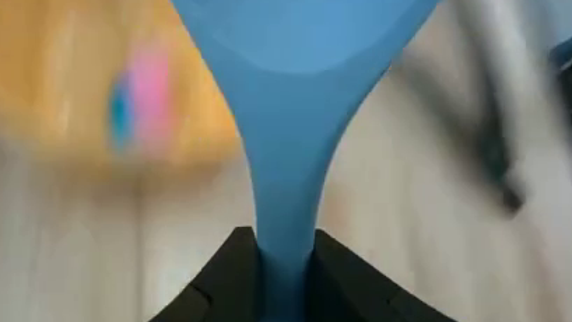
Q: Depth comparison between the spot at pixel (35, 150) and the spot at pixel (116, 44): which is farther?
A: The spot at pixel (116, 44).
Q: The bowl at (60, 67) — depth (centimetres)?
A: Approximately 27.5 cm.
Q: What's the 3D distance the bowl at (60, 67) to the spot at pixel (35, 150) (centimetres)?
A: Approximately 5.6 cm.
